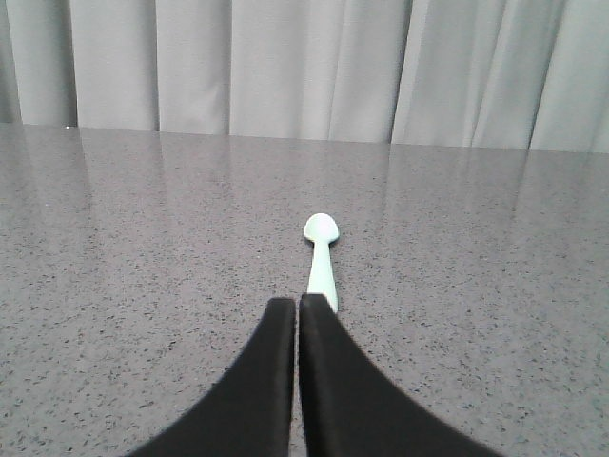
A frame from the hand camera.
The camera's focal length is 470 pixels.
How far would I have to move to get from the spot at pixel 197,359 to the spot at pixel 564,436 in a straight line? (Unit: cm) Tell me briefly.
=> roughly 19.8 cm
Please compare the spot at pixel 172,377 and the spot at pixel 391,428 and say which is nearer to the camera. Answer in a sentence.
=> The nearer one is the spot at pixel 391,428.
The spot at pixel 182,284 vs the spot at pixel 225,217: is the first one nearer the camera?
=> yes
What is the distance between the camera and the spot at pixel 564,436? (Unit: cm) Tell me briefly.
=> Roughly 23.9 cm.
